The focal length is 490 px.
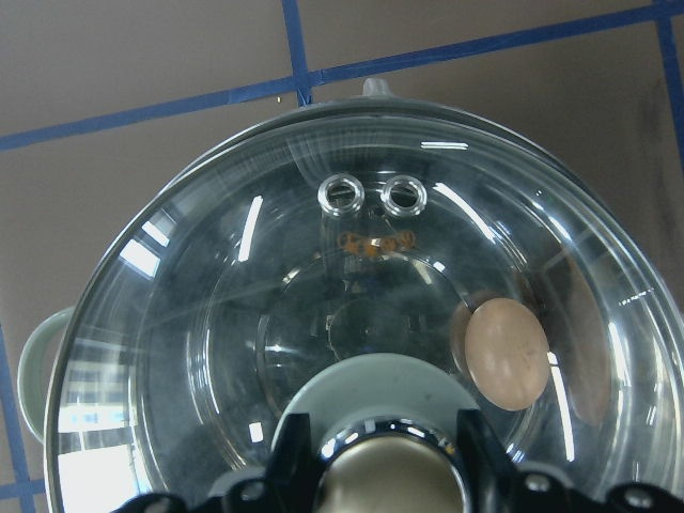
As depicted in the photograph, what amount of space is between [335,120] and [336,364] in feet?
0.311

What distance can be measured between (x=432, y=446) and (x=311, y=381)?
0.044 metres

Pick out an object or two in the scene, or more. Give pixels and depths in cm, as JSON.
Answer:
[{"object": "beige knob", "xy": [387, 475], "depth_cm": 12.9}]

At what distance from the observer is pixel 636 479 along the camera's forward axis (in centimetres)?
19.6

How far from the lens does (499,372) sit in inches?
9.71

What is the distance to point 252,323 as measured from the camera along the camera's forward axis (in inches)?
9.80

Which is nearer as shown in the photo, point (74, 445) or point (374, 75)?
point (74, 445)

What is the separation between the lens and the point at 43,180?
1.113 feet

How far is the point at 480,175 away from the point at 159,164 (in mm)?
227

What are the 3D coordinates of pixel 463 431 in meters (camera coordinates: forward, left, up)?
(0.146, -0.034, -0.053)

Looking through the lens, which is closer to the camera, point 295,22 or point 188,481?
point 188,481

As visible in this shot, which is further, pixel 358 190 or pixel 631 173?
pixel 631 173

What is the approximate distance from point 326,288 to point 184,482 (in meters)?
0.110

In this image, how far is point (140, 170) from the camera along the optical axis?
1.104 feet

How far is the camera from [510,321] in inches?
9.64

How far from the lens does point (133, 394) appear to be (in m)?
0.213

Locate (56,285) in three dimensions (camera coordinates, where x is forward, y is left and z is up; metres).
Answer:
(0.339, 0.201, -0.023)

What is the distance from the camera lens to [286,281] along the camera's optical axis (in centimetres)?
24.7
